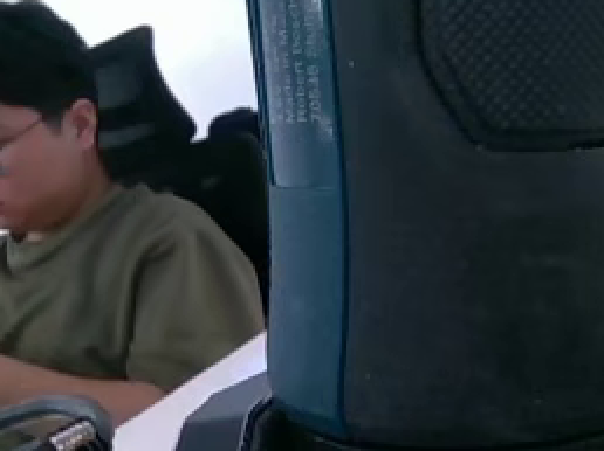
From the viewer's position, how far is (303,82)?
0.075 m

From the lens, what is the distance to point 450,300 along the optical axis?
0.070 m

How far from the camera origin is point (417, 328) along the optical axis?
71mm

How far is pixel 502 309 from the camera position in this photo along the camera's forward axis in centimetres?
6.9

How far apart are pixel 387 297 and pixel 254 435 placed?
18 mm

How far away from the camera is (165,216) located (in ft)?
3.460

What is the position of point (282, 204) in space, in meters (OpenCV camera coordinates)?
(-0.002, -0.002, 0.080)

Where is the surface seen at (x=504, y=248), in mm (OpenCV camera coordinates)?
(15, 2, 69)

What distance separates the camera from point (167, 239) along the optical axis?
3.409 feet

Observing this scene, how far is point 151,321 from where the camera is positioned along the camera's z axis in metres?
0.997

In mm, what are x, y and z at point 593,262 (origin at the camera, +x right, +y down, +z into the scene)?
(23, 3, 70)

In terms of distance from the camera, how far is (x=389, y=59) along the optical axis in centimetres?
6.8

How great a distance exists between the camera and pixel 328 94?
2.87 inches

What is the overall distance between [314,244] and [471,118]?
0.68 inches

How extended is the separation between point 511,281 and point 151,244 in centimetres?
97.8

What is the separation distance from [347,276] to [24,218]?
1.078m

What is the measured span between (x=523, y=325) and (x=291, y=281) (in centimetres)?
2.1
